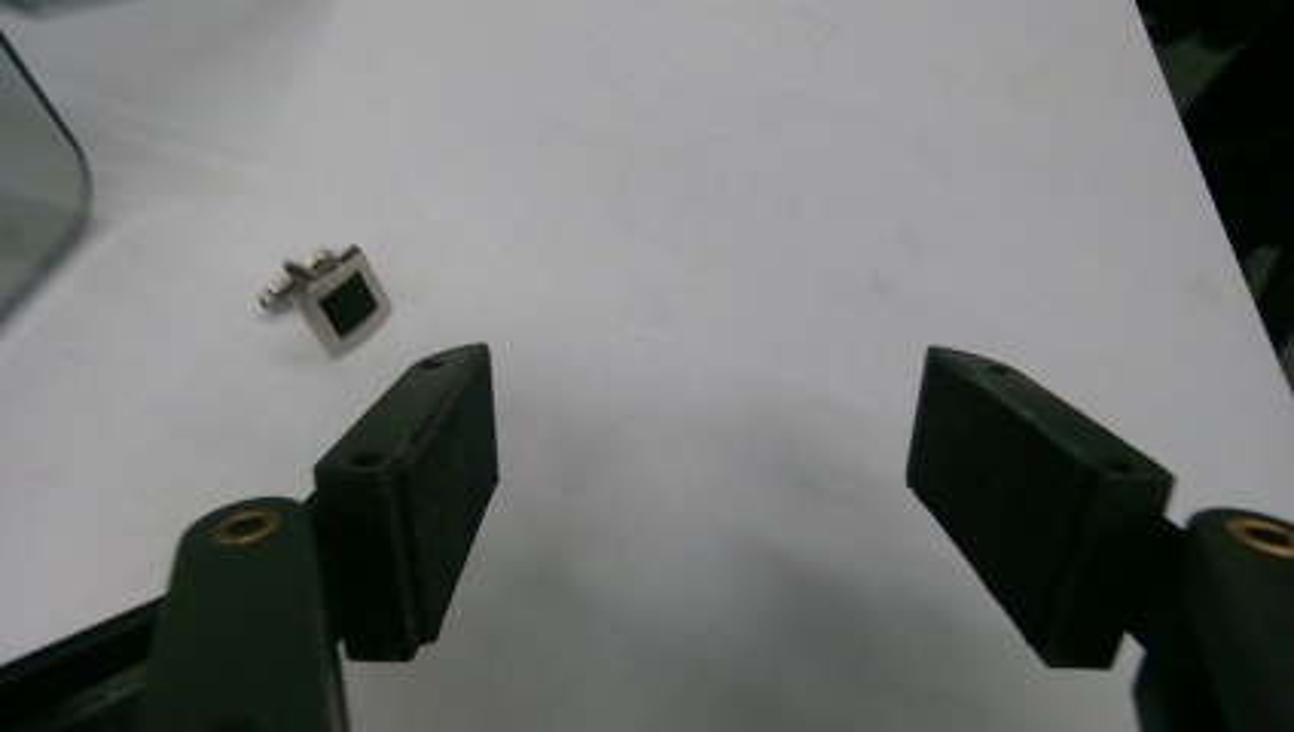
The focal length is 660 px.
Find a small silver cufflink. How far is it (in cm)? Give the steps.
Location: (331, 282)
Opposite edges: (288, 259), (374, 328)
Size in pixels = sqrt((374 - 288)^2 + (328 - 259)^2) = 110 px
Actual size ≈ 2.2 cm
Distance = focal length * actual size / size in pixels = 660 * 2.2 / 110 = 13.2 cm
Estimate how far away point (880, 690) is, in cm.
11.0
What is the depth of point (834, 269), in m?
0.161
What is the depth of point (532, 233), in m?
0.154
